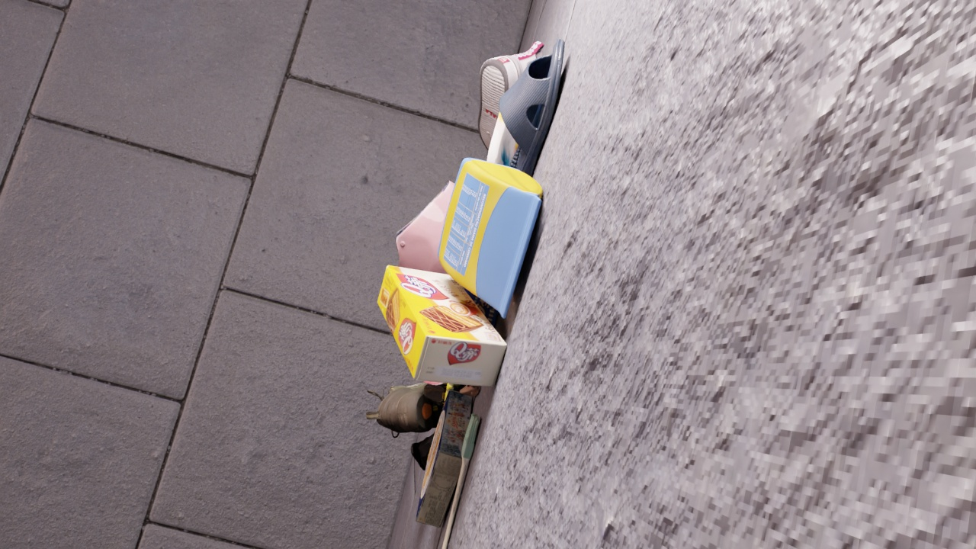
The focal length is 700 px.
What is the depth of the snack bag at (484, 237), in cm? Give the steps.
Edge pixels: (513, 167), (474, 295)
Physical size across the view ~ 17.5 cm
Size in pixels = sqrt((513 - 474)**2 + (295 - 167)**2) = 134 px
Depth = focal length * physical size / size in pixels = 700 * 17.5 / 134 = 91.4 cm
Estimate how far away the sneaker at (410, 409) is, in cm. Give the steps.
Edge pixels: (366, 414), (443, 405)
Physical size across the view ~ 14.7 cm
Size in pixels = sqrt((443 - 366)**2 + (414 - 405)**2) = 78 px
Depth = focal length * physical size / size in pixels = 700 * 14.7 / 78 = 131.9 cm
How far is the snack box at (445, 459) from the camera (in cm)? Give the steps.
Edge pixels: (457, 391), (430, 525)
Physical size across the view ~ 20.6 cm
Size in pixels = sqrt((457 - 430)**2 + (525 - 391)**2) = 137 px
Depth = focal length * physical size / size in pixels = 700 * 20.6 / 137 = 105.3 cm
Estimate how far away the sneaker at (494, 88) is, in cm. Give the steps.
Edge pixels: (539, 41), (482, 142)
Physical size across the view ~ 21.9 cm
Size in pixels = sqrt((539 - 482)**2 + (142 - 41)**2) = 116 px
Depth = focal length * physical size / size in pixels = 700 * 21.9 / 116 = 132.2 cm
